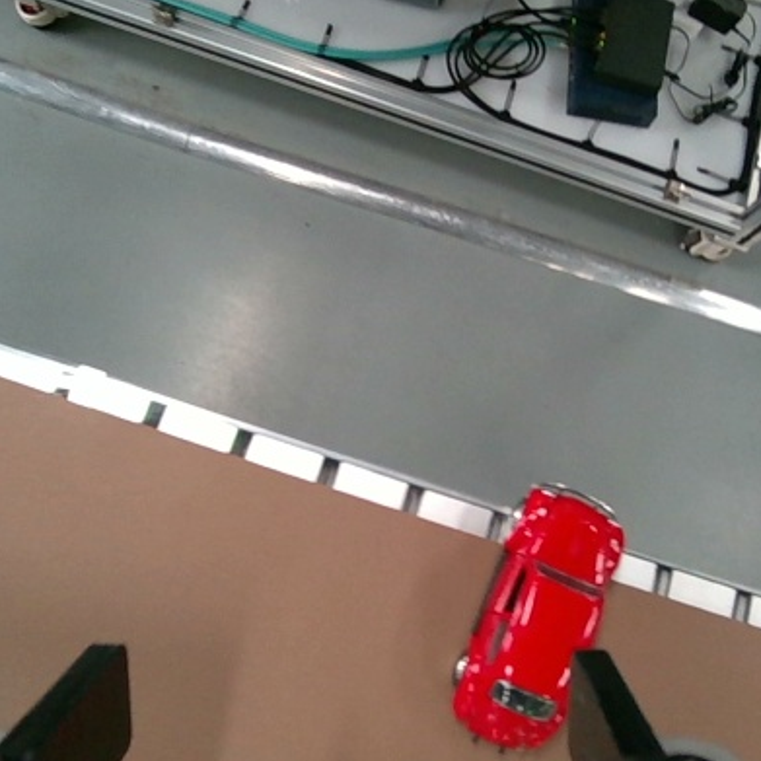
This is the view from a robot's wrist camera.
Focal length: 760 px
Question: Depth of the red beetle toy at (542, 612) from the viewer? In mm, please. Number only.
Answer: 297

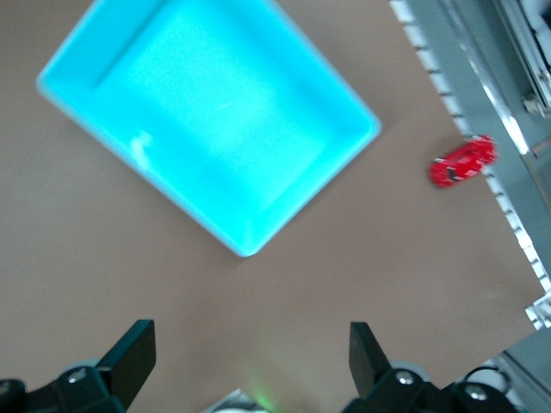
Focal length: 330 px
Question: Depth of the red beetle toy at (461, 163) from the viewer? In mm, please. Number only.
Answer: 508

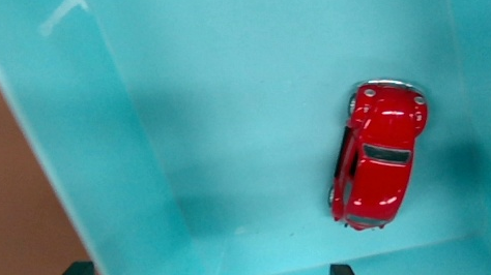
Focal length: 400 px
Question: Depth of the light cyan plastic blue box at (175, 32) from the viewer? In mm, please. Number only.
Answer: 268

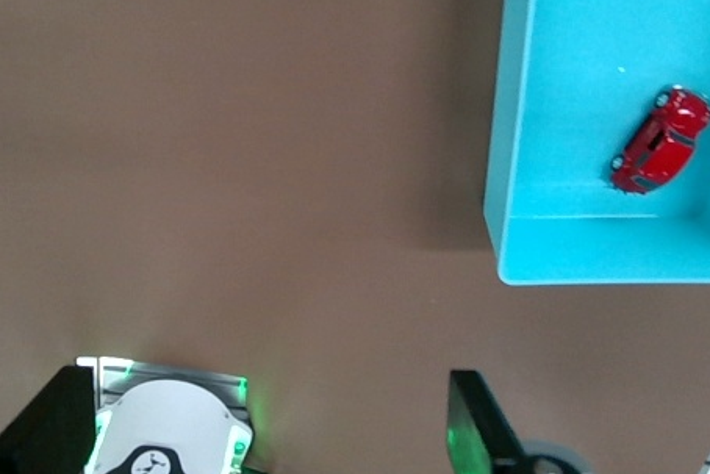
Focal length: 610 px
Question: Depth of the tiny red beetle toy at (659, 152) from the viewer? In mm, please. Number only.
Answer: 540

